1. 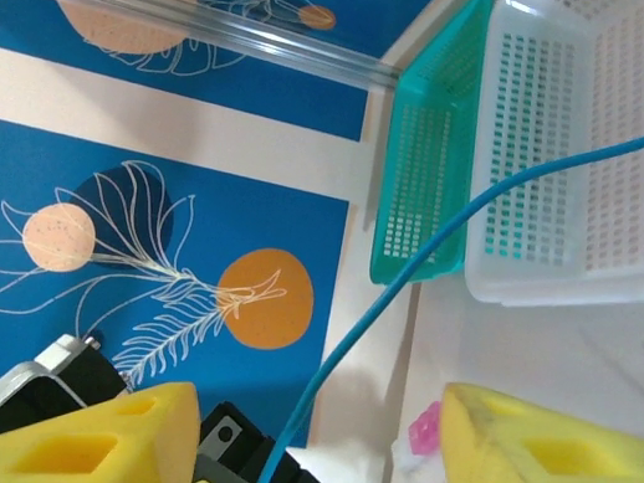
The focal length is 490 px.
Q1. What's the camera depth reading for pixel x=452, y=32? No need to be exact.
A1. Estimated at 0.65 m.

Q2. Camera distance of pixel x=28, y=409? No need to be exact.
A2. Around 0.16 m.

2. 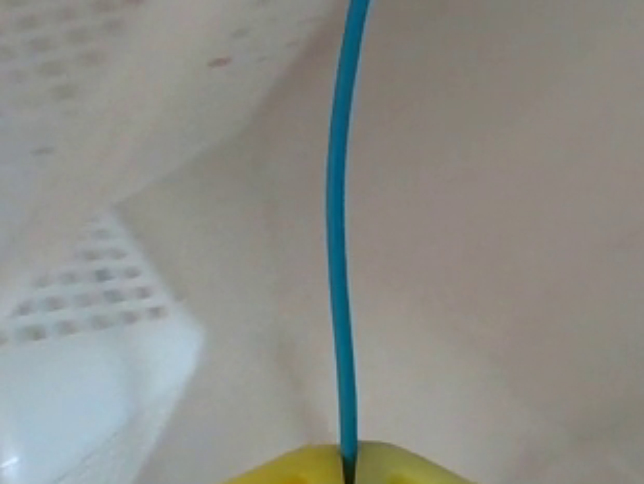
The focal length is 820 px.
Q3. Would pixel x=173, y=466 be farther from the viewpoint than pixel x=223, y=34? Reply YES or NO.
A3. YES

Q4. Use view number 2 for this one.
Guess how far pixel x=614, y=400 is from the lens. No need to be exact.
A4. Looks like 0.21 m.

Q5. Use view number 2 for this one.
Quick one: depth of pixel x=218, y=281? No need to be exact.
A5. It's about 0.32 m away.

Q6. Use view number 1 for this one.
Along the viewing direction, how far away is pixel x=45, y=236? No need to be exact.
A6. Roughly 0.71 m from the viewpoint.

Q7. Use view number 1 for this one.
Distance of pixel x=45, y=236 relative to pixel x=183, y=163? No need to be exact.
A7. The distance is about 0.23 m.

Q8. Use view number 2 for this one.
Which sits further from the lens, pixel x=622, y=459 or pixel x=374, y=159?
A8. Pixel x=374, y=159 sits farther back.

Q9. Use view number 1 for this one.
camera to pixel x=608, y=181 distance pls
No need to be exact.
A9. 0.46 m or so.

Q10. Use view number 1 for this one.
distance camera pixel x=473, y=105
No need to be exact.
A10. Somewhere near 0.74 m.

